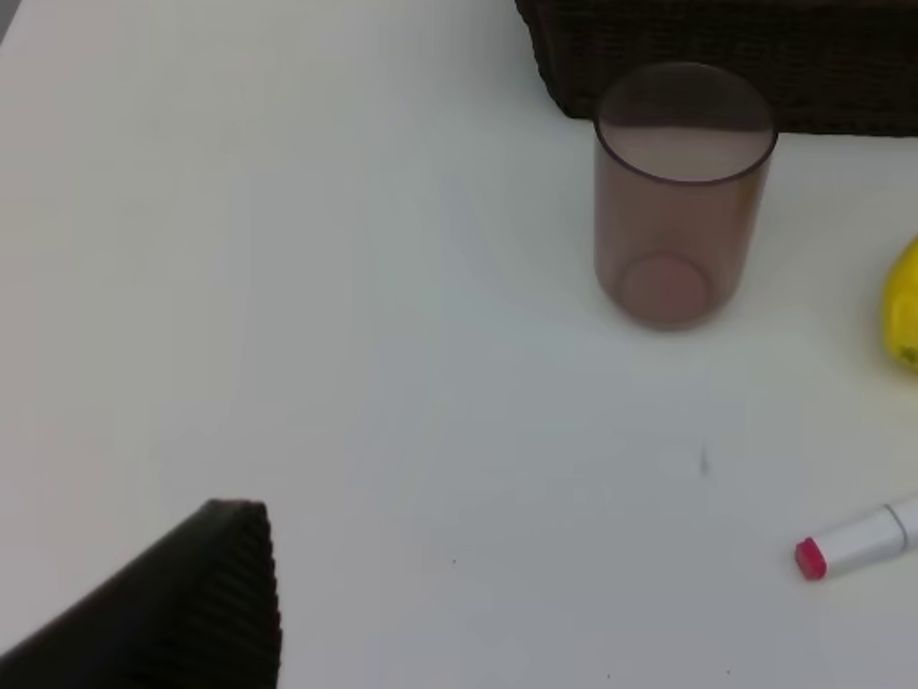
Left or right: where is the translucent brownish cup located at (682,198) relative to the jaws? Right.
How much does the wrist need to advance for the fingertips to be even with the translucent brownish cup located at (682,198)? 0.259 metres.
